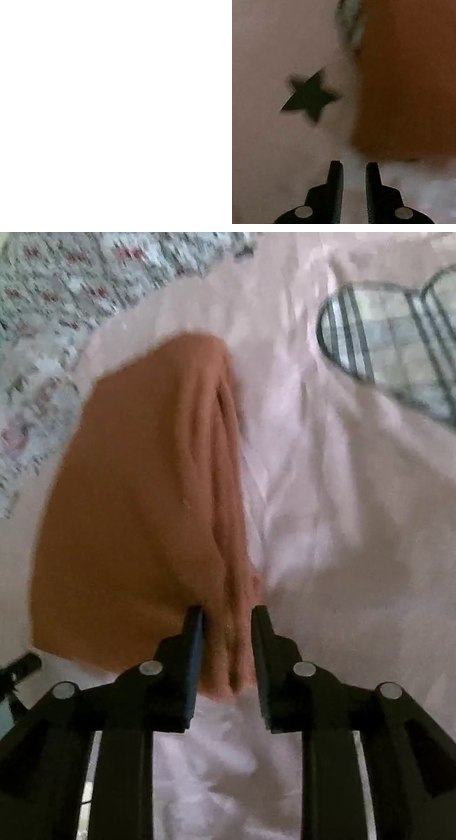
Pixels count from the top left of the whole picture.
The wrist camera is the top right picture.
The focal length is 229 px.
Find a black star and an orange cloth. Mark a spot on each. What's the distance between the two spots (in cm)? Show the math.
Black star: at (310, 98), depth ≈ 16.2 cm
Orange cloth: at (437, 54), depth ≈ 16.4 cm
Difference in the image plane ≈ 10.2 cm
Depth difference = 16.4 − 16.2 = 0.2 cm
Straight-line distance = √(difference in the image plane² + depth difference²) = √(10.2² + 0.2²) = 10.2 cm
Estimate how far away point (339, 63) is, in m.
0.180
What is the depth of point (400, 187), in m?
0.155
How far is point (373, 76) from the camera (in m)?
0.146
